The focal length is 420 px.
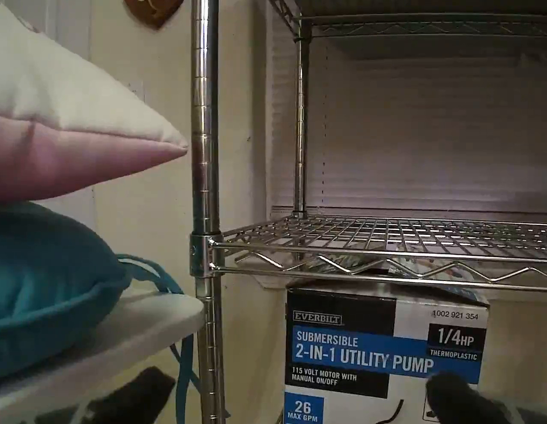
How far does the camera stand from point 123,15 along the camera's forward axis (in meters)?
0.99

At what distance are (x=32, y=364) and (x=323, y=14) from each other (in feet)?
2.35

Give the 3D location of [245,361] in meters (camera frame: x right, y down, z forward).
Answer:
(-0.067, 0.344, 0.943)

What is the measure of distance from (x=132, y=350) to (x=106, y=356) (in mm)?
25

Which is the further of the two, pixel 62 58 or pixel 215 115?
pixel 215 115

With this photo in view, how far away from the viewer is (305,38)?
0.80 m

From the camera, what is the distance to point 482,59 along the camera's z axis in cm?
84.3

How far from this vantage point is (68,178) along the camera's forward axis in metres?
0.20

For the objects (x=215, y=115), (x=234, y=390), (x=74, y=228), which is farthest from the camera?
(x=234, y=390)

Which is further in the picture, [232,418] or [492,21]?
[232,418]

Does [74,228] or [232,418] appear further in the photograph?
[232,418]

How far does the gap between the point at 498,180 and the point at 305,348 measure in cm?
64.7

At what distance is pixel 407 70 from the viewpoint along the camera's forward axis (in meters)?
0.89

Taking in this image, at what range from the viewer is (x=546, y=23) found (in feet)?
2.19

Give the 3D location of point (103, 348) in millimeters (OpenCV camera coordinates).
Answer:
(-111, 86, 258)

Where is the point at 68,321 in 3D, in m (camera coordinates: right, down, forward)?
(-0.111, 0.057, 0.217)

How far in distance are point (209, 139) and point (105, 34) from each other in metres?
0.79

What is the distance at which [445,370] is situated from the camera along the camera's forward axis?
37.9cm

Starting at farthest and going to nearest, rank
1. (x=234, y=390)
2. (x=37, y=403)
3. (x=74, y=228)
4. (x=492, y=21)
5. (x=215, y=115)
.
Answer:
(x=234, y=390), (x=492, y=21), (x=215, y=115), (x=74, y=228), (x=37, y=403)

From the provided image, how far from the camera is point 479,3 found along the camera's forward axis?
0.64 metres

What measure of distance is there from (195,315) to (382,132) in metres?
0.68

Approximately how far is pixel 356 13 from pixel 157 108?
48.3cm

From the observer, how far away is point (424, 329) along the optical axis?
38.4cm
